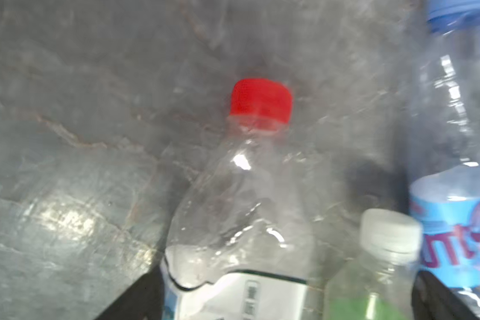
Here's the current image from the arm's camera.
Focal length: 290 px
Answer true or false: the white-capped green-labelled bottle located at 368,318 is to the right of the red-labelled bottle located at 238,229.
true
Passing an item from the spot of the red-labelled bottle located at 238,229 to the spot of the white-capped green-labelled bottle located at 368,318, which image direction does it move: left or right?
right
